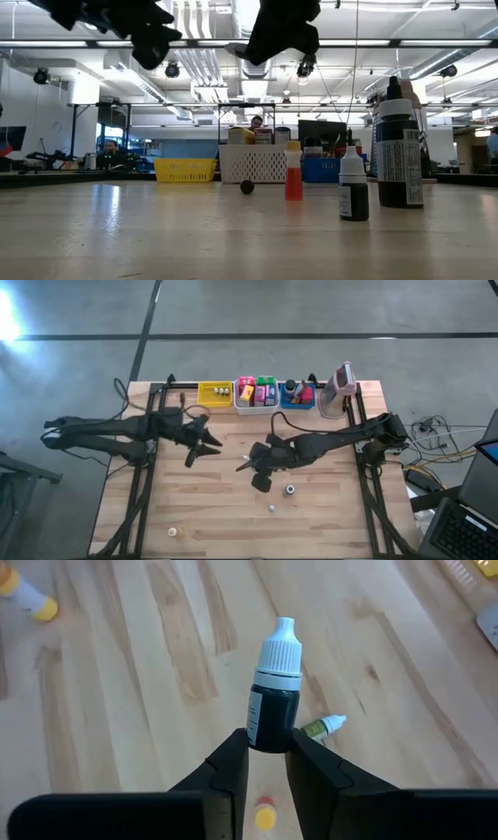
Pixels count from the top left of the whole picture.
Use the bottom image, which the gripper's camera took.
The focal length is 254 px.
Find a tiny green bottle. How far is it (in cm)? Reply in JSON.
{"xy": [322, 725], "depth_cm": 25.5}
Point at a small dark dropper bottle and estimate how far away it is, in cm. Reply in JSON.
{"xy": [271, 708], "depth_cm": 8.8}
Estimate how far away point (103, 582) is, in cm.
34.8
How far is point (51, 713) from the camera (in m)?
0.301
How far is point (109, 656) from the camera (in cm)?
31.5
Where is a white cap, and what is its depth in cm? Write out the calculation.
Location: (278, 644)
Edge pixels: (262, 644), (301, 648)
Apparent size = √((301 - 262)² + (648 - 644)²) = 39 px
Actual size ≈ 1.4 cm
Depth = focal length × actual size / apparent size = 254 × 1.4 / 39 = 9.1 cm
